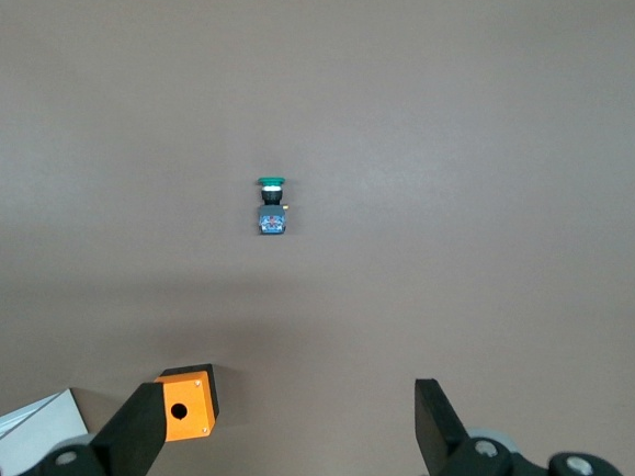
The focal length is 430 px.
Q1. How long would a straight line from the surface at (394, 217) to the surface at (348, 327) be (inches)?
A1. ~6.8 in.

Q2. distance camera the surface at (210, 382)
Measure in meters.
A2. ~0.601 m.

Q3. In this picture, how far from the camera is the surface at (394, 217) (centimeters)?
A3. ~61.6 cm.

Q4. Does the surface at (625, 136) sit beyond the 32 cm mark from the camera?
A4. Yes.

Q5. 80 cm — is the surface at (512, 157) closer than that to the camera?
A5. Yes.

